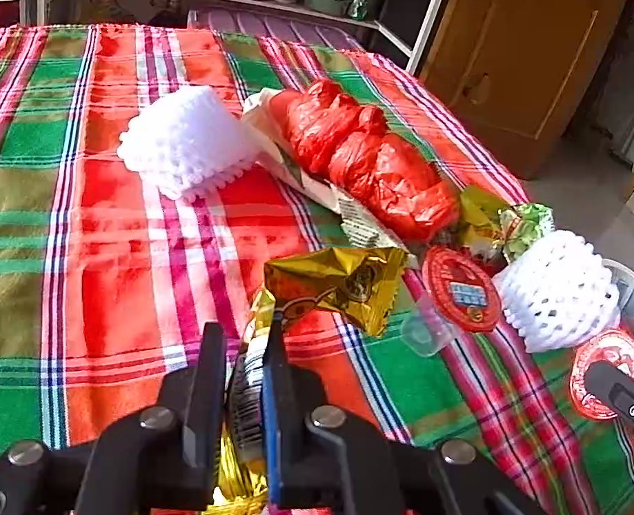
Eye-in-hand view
| sensor-to-point at column 441, row 15 distance (mm) | 1133 |
| farther object (the point at column 306, row 29 | the point at column 20, row 377) | point at column 306, row 29 |
| the point at column 330, row 258 vs the point at column 296, row 97 nearer | point at column 330, row 258 |
| the point at column 588, row 162 to the point at column 181, row 225 depth separation (mm) | 2216 |
